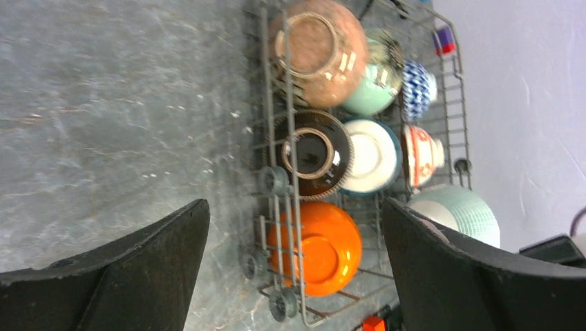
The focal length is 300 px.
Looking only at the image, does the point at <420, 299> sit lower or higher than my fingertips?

In the image, the point at <420, 299> appears lower than the fingertips.

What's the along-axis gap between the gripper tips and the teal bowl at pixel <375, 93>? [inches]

9.0 in in the pointing direction.

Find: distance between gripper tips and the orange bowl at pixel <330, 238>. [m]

The orange bowl at pixel <330, 238> is 0.187 m away.

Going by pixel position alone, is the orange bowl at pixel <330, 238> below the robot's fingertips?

Yes.

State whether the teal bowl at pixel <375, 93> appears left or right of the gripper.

Right, no doubt.

